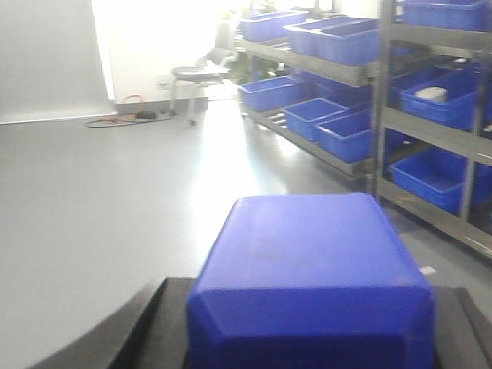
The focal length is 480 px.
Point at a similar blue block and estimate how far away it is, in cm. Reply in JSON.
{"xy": [312, 301], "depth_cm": 8.1}
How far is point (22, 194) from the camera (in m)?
2.884
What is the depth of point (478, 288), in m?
1.955
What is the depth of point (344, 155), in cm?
263.0
